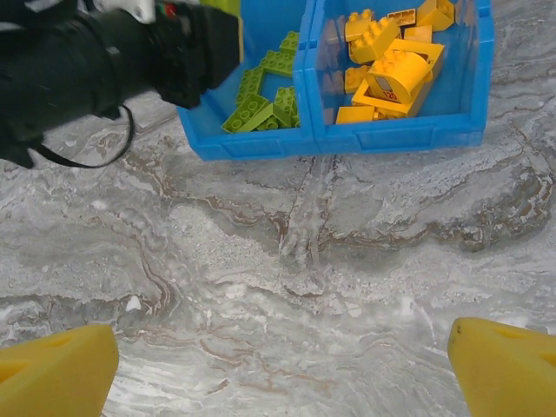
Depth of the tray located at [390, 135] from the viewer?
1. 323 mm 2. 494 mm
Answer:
1.
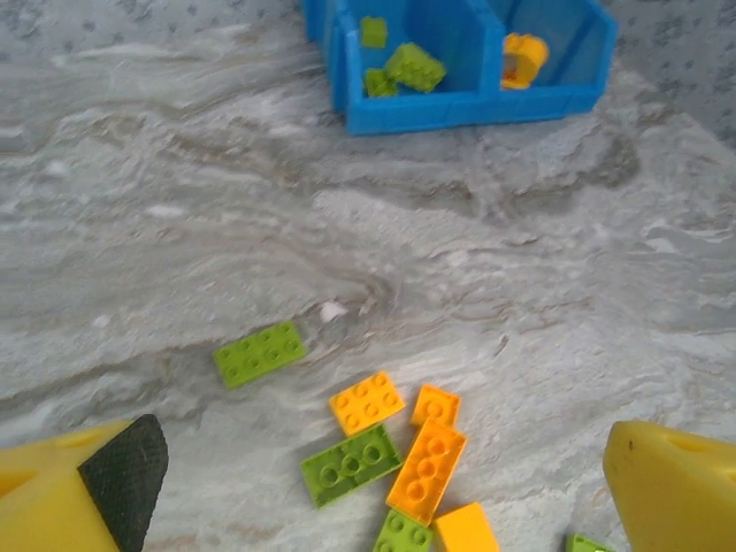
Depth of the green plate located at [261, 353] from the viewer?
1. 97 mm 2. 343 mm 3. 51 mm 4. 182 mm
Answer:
2.
